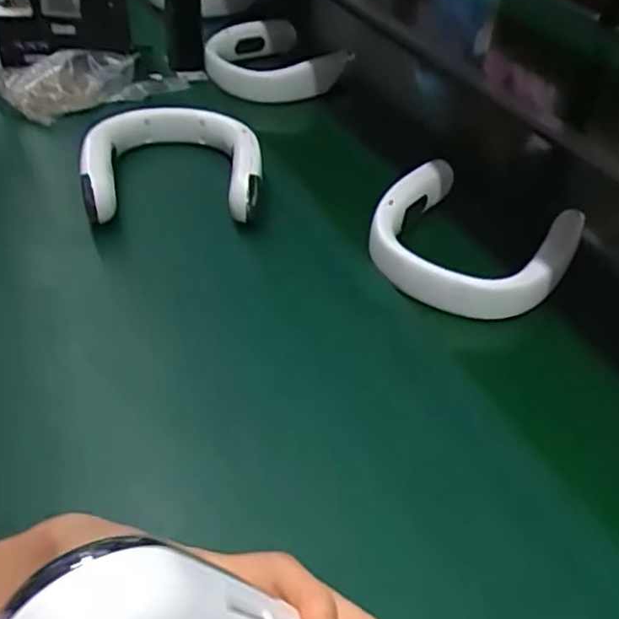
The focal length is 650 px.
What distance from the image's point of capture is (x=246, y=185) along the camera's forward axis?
0.664 meters

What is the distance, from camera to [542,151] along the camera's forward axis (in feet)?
4.072

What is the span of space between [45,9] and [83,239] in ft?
1.327

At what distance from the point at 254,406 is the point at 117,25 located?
1.880 feet

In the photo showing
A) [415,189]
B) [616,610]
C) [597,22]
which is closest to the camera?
[616,610]

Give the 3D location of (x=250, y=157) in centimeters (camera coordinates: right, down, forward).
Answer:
(-6.3, -16.0, 68.8)

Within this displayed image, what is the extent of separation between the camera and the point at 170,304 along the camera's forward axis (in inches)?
25.08

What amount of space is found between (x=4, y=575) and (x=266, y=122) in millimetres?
762

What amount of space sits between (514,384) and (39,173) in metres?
0.547

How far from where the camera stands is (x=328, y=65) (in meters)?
0.970

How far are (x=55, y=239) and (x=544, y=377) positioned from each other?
1.575 feet

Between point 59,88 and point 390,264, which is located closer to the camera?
point 390,264

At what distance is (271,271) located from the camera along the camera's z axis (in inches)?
25.85

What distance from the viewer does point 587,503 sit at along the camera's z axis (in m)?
0.464

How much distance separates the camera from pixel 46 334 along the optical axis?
60.1 cm

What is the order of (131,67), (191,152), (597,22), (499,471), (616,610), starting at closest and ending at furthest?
(616,610)
(499,471)
(191,152)
(131,67)
(597,22)

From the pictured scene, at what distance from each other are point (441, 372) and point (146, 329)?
0.912 ft

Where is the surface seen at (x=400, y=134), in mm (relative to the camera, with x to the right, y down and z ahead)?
(162, -312, 1180)

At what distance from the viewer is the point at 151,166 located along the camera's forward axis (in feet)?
2.526

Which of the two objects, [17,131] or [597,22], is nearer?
[17,131]

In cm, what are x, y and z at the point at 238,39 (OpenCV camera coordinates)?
(-11.0, -41.4, 101.2)

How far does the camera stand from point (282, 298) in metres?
0.646

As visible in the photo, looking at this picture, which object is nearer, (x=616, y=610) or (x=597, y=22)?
(x=616, y=610)
